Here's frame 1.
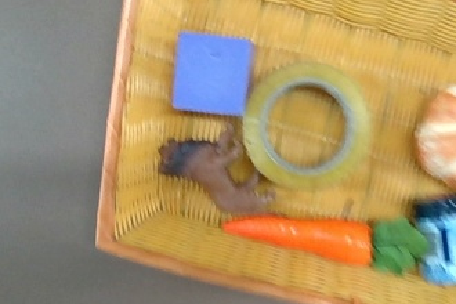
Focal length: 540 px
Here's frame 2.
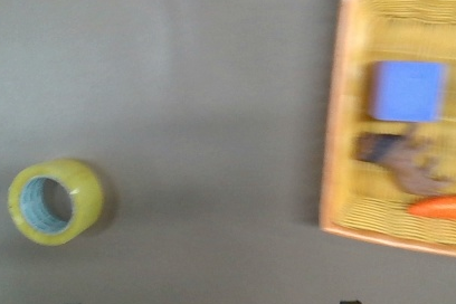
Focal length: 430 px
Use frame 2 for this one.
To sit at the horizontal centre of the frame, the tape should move right.
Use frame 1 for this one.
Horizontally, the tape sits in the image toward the right.
